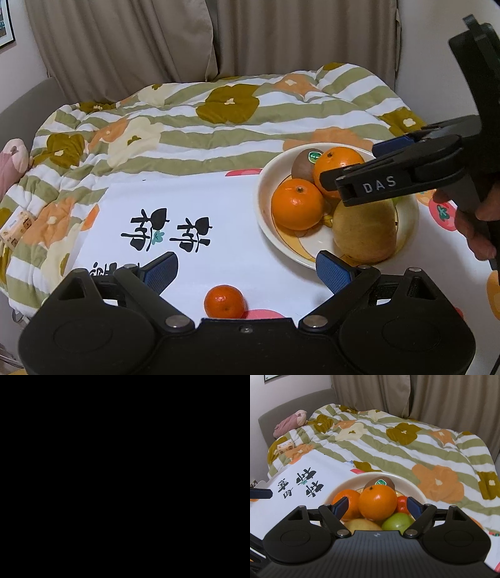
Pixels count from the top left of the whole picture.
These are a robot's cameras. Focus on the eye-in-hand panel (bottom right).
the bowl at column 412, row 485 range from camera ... 219 mm
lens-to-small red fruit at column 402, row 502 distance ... 189 mm
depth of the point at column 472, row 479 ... 433 mm
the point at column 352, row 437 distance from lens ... 790 mm
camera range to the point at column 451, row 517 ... 67 mm
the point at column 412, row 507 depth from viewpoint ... 115 mm
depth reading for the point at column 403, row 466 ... 557 mm
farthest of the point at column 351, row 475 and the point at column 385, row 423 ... The point at column 385, row 423
